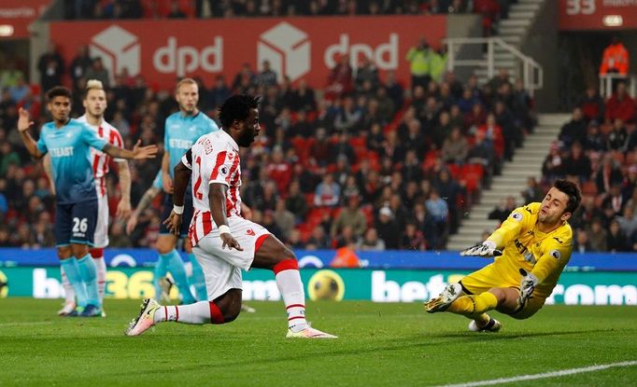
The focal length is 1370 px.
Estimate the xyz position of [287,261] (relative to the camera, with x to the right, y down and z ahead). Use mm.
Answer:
(-246, 537, 10812)

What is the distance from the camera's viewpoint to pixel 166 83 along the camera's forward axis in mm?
33250

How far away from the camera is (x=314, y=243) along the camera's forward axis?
83.3ft

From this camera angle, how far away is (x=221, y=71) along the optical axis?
32.9 metres

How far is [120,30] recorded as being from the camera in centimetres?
3319

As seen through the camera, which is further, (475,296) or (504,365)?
(475,296)

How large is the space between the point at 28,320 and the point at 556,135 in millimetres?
17023

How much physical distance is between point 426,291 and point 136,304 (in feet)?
16.2

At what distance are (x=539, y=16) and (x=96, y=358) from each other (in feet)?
73.2

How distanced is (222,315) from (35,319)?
433cm

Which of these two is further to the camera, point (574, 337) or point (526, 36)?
point (526, 36)

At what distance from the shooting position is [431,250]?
24625 mm

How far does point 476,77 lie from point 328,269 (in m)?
9.24

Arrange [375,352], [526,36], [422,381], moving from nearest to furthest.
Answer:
[422,381], [375,352], [526,36]

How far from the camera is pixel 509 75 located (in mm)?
29750

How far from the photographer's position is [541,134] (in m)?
29.4

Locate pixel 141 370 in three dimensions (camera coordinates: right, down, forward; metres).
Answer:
(-1.18, 1.18, 9.17)

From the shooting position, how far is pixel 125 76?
3169 cm

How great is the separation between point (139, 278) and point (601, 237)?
7885mm

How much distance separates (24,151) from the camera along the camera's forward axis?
30.7 m

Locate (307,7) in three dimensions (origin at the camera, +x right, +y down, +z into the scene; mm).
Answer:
(-251, -4342, 32094)

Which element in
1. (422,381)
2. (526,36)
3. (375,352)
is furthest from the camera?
(526,36)

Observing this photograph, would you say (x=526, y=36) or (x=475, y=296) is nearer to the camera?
(x=475, y=296)
